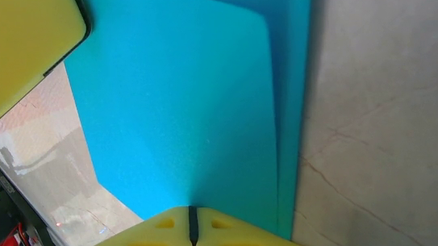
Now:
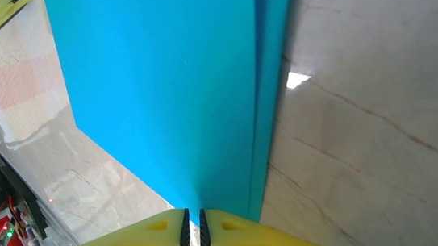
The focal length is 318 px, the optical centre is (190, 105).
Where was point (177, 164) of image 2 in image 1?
hidden
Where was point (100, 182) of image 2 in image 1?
[110, 213]
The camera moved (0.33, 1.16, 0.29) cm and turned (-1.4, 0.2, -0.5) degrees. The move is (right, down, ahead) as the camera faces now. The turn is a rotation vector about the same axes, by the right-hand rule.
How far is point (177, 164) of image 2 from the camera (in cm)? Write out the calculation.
In image 1: hidden, so can't triangulate
Depth by eye: about 9.2 cm
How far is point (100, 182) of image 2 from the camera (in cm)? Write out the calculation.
In image 1: (110, 213)
Lens distortion: small
Without the rotation = (110, 213) rotated by (1.4, -0.2, 0.5) degrees = (109, 204)
Shift in y = 204 - 182 = 22 px
Pixels from centre = 204 - 105 = 99 px
Depth = (focal length * move down - pixels from centre * move ahead) / shift = (318 * 1.16 - 99 * 0.29) / 22 = (368.88 - 28.71) / 22 = 340.17 / 22 = 15.5 cm
